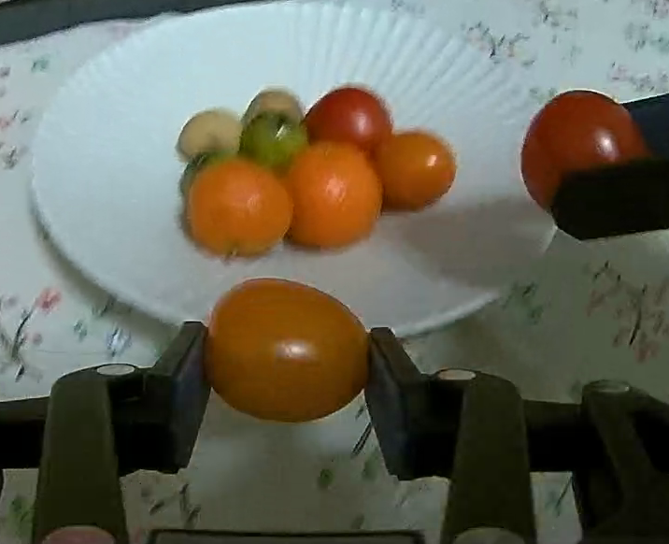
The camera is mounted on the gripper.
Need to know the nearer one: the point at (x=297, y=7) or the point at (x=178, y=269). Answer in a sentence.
Of the point at (x=178, y=269) and the point at (x=297, y=7), the one nearer the lens is the point at (x=178, y=269).
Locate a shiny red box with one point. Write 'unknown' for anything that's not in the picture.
unknown
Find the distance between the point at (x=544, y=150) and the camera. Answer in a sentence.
The estimated depth of the point at (x=544, y=150) from the camera is 17.5 centimeters.
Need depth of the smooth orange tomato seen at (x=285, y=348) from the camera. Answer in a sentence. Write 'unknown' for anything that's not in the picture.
From the lens, the smooth orange tomato seen at (x=285, y=348) is about 13.5 centimeters away.
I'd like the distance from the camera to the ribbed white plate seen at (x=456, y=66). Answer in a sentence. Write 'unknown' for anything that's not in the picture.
By my estimate, the ribbed white plate seen at (x=456, y=66) is 31.9 centimeters from the camera.
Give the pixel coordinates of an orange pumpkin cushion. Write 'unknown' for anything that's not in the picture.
unknown
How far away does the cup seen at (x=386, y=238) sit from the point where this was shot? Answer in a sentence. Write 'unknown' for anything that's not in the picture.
unknown
